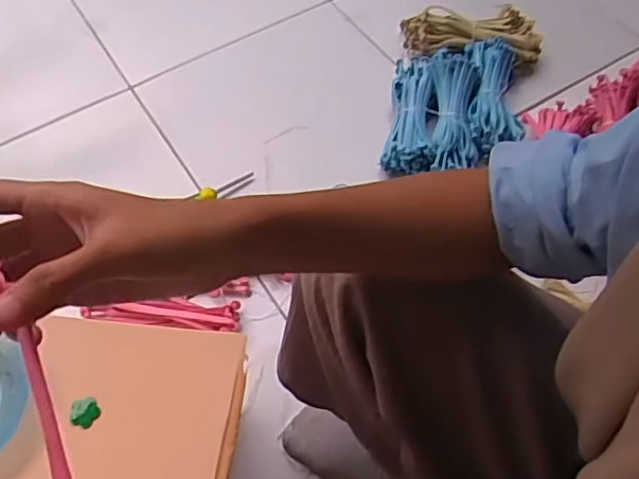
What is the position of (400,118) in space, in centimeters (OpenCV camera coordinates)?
(11.8, -17.7, 89.7)

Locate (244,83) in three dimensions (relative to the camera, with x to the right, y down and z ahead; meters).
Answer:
(-0.134, -0.278, 1.093)

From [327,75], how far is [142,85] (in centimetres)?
33.6

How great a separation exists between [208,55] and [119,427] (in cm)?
71.7

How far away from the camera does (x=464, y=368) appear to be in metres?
0.446

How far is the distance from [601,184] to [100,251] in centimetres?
24.7

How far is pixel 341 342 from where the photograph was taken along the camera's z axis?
0.416 meters

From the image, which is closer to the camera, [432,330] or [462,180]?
[462,180]

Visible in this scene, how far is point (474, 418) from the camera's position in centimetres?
45.3

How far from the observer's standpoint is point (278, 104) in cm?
113.8

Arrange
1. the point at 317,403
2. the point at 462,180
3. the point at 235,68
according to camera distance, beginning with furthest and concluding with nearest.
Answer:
the point at 235,68 → the point at 317,403 → the point at 462,180

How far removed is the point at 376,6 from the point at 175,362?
868mm

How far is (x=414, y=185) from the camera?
1.215 feet

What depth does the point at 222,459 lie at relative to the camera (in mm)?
469

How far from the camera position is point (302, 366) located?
0.573 metres

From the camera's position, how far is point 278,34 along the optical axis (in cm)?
106.2

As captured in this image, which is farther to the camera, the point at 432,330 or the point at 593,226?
the point at 432,330

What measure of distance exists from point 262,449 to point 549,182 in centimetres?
50.5

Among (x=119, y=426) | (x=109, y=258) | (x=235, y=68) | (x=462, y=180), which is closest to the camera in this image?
(x=109, y=258)

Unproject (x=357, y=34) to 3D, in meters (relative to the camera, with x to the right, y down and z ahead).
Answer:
(0.069, -0.370, 1.109)

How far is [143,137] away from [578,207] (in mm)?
816

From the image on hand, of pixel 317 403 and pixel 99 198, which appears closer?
pixel 99 198

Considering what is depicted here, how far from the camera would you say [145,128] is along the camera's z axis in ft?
3.287
